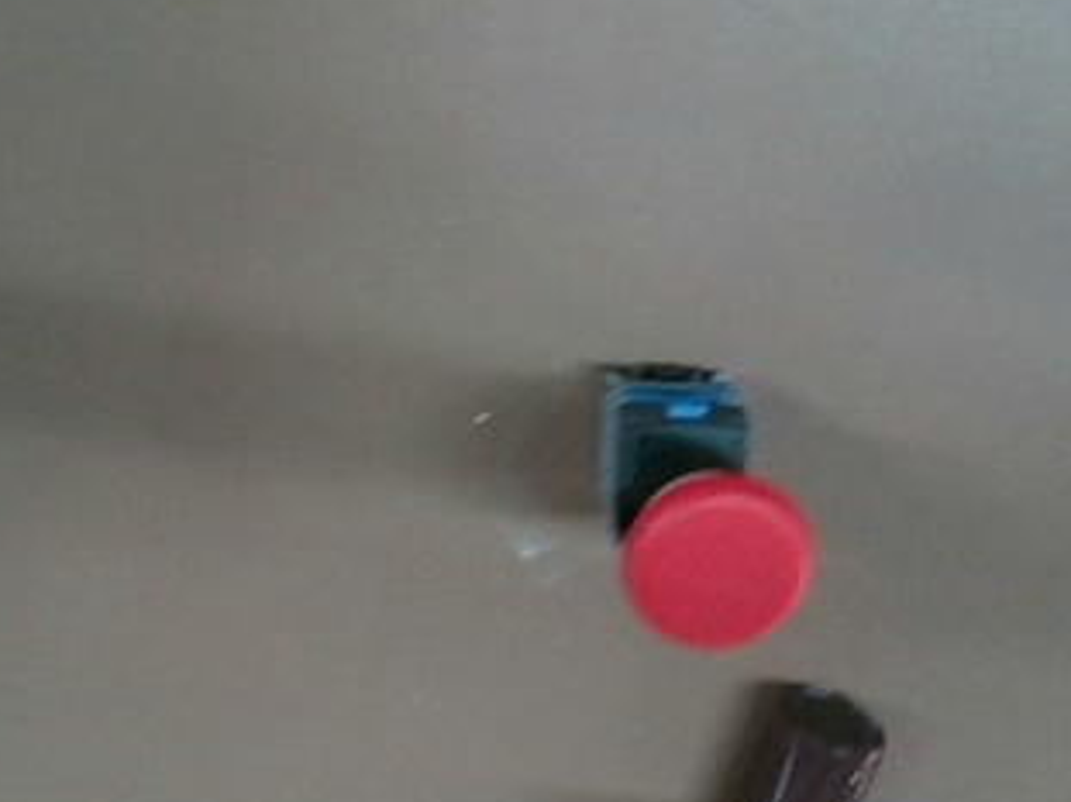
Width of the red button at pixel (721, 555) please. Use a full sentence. In reality, the red button at pixel (721, 555) is 38 mm wide.
